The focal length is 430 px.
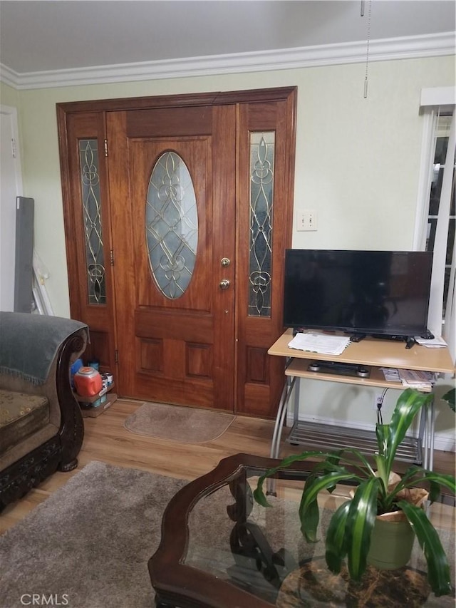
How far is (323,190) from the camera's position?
2.54 m

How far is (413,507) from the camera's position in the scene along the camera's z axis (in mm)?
1028

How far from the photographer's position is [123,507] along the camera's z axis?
1992 mm

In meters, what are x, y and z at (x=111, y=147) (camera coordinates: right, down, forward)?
(-0.79, -1.06, 2.90)

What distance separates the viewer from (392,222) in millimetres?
2447

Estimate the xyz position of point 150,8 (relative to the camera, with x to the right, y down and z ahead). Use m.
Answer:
(-0.36, -1.39, 2.01)

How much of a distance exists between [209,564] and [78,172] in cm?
267

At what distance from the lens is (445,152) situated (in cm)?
237

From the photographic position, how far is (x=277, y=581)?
1162mm

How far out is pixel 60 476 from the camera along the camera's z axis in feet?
7.36

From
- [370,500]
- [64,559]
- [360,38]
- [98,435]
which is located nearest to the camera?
[370,500]

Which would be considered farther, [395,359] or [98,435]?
[98,435]

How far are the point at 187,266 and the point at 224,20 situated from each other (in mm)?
1417

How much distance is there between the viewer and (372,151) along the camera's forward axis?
7.98ft

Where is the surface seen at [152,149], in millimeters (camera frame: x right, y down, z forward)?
(-498, -1024, 2834)

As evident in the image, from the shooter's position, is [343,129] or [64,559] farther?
[343,129]

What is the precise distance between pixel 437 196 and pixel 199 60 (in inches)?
63.8

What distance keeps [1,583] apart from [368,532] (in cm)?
140

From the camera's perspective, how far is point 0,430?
1861mm

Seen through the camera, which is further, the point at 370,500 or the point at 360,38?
the point at 360,38

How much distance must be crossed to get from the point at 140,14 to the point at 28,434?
2091mm

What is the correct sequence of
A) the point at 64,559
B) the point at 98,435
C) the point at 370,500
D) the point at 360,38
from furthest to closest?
the point at 98,435
the point at 360,38
the point at 64,559
the point at 370,500

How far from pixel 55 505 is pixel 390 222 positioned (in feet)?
7.49
